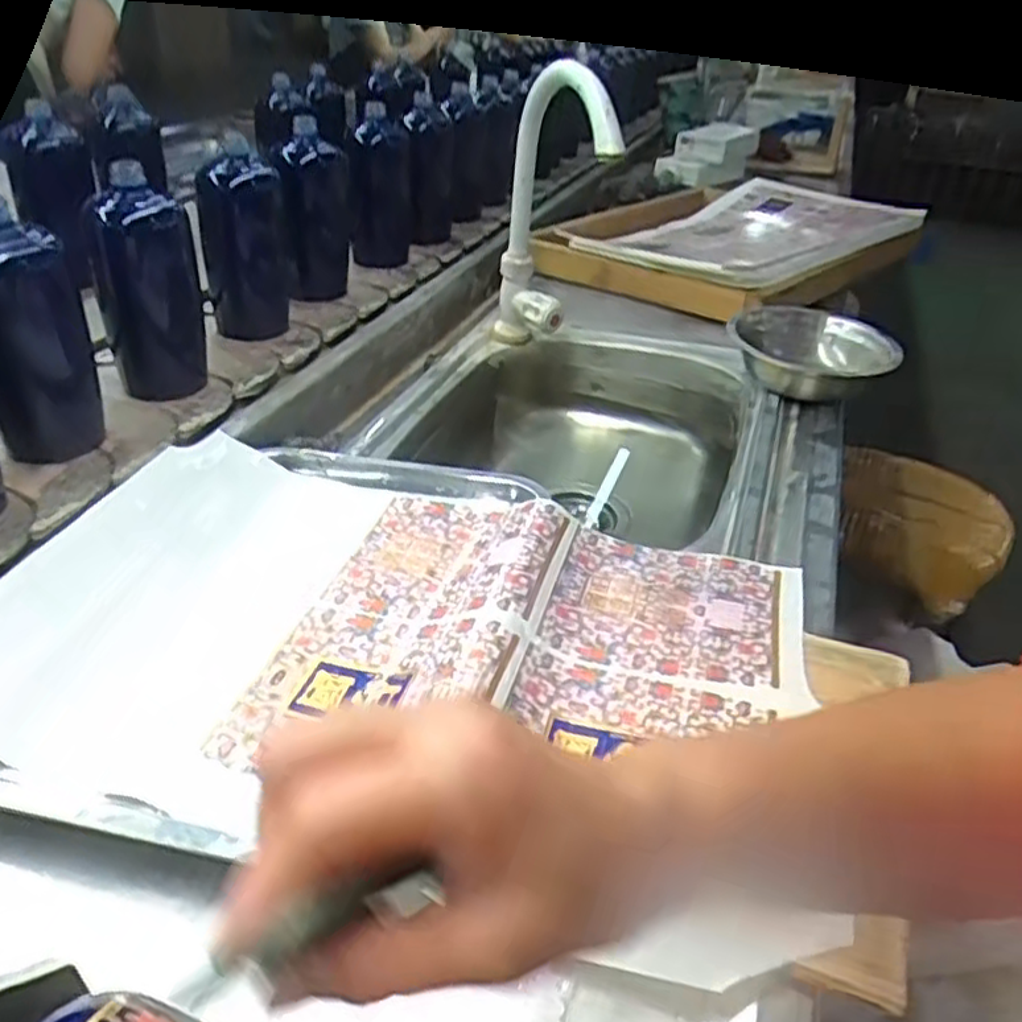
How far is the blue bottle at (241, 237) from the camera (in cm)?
86.1
